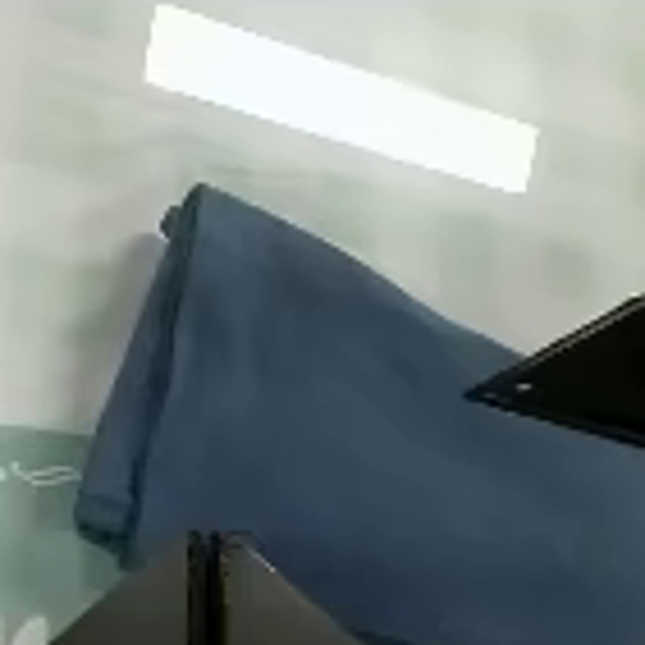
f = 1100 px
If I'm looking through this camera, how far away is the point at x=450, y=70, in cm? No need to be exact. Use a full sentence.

The point at x=450, y=70 lies at roughly 65 cm from the camera.

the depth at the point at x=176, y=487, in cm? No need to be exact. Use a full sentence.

The depth of the point at x=176, y=487 is 45 cm.

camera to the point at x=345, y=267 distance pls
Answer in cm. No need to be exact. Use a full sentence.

The point at x=345, y=267 sits 53 cm from the camera.

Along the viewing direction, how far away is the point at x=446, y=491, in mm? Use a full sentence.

The distance from the camera to the point at x=446, y=491 is 529 mm.

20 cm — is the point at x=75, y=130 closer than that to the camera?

No.

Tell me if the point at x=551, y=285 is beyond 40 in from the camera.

No.

